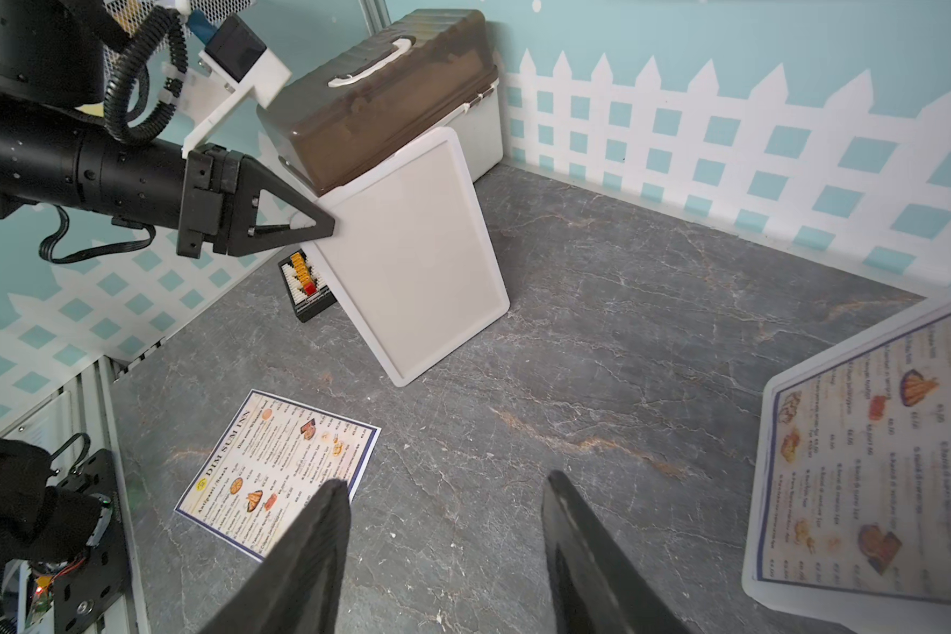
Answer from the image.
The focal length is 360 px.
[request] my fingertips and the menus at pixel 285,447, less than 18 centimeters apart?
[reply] No
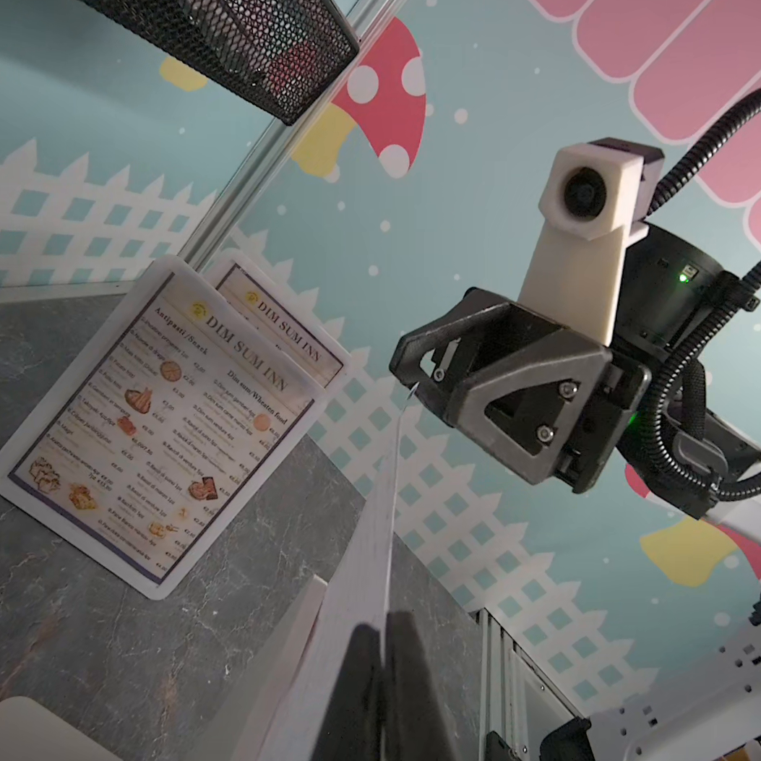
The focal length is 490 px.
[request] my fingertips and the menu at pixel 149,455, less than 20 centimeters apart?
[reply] No
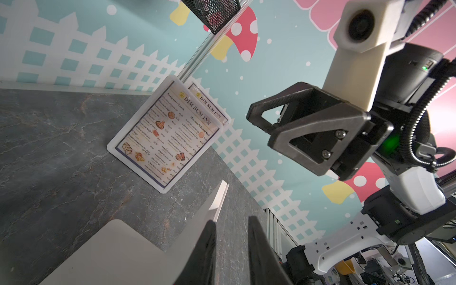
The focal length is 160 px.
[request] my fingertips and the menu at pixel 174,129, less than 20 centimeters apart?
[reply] No
